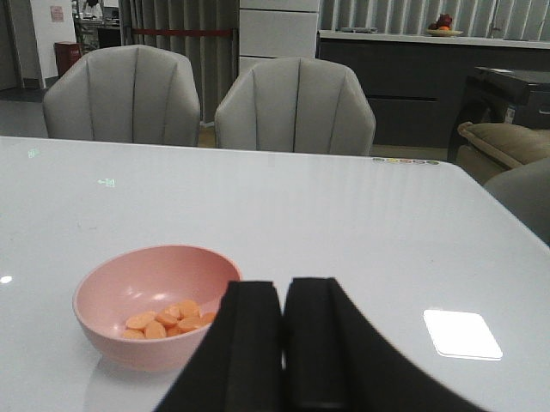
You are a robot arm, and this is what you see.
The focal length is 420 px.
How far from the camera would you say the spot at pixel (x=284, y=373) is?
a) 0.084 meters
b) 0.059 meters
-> a
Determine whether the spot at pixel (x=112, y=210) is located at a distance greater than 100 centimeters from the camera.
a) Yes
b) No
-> b
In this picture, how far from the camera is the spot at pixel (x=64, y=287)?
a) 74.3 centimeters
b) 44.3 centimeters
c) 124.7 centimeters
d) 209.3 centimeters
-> b
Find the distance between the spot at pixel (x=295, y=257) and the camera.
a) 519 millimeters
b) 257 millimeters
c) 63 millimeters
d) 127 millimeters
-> a
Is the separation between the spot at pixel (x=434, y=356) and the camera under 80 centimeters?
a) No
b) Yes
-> b
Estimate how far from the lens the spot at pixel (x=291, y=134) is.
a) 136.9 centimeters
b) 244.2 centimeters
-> a
